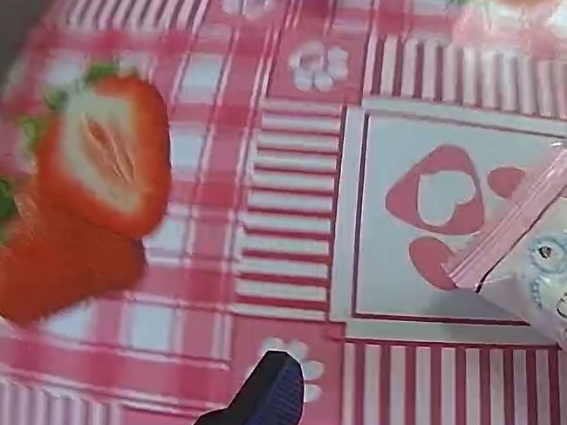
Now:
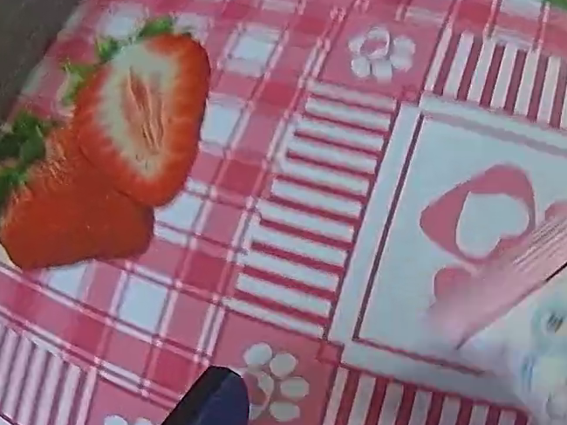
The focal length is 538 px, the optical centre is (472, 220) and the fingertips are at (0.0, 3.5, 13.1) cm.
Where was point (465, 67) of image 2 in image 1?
[394, 67]
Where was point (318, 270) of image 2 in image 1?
[308, 262]
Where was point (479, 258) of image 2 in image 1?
[441, 226]
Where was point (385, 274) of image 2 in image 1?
[367, 254]
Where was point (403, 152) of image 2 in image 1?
[357, 148]
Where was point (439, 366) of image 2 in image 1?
[430, 322]
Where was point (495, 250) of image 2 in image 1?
[452, 217]
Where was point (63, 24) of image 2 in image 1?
[4, 81]
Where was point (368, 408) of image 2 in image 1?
[379, 372]
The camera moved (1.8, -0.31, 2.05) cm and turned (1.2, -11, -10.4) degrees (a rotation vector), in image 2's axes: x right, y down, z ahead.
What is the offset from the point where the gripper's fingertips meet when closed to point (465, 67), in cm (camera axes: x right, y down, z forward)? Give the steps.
In image 1: (394, 67)
Lens distortion: small
Corrected for the turn = (394, 67) rotated by (-1.2, 11, 10.4) degrees = (525, 78)
Shift in x = 525 - 465 = 60 px
Pixels from centre = 525 - 472 = 53 px
Depth = (focal length * move right - pixels from centre * move ahead) / shift = (538 * 1.8 - 53 * 2.05) / 60 = (968.4 - 108.65) / 60 = 859.75 / 60 = 14.3 cm
Right of the camera = (x - centre x) * depth / focal length = (465 - 472) * 14.3 / 538 = -0.2 cm
Down from the camera = (y - centre y) * depth / focal length = (67 - 220) * 14.3 / 538 = -4.1 cm
From the fingertips = (right, down, depth) - fingertips = (-0.2, -4.1, 14.3) - (0.0, 3.5, 13.1) = (-0.2, -7.6, 1.2) cm
If I closed now, would that point be between the fingertips? no
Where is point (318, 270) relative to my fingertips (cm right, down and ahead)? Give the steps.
In image 1: (308, 262)
Lens distortion: small
Corrected for the turn = (308, 262) rotated by (-1.2, 11, 10.4) degrees = (410, 251)
Shift in x = 410 - 318 = 92 px
Pixels from centre = 410 - 472 = -62 px
Depth = (focal length * move right - pixels from centre * move ahead) / shift = (538 * 1.8 - (-62) * 2.05) / 92 = (968.4 - (-127.1)) / 92 = 1095.5 / 92 = 11.9 cm
Right of the camera = (x - centre x) * depth / focal length = (318 - 472) * 11.9 / 538 = -3.4 cm
Down from the camera = (y - centre y) * depth / focal length = (270 - 220) * 11.9 / 538 = 1.1 cm
From the fingertips = (right, down, depth) - fingertips = (-3.4, 1.1, 11.9) - (0.0, 3.5, 13.1) = (-3.4, -2.4, -1.2) cm
If I closed now, would that point be between the fingertips? no
